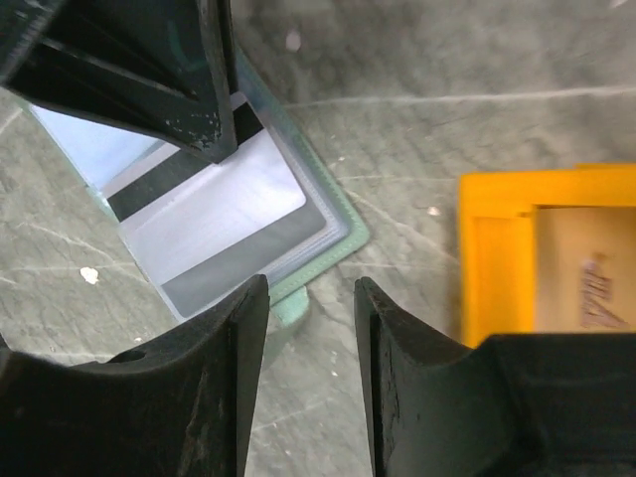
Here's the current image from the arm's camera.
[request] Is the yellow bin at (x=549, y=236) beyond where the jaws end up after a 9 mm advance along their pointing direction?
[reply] Yes
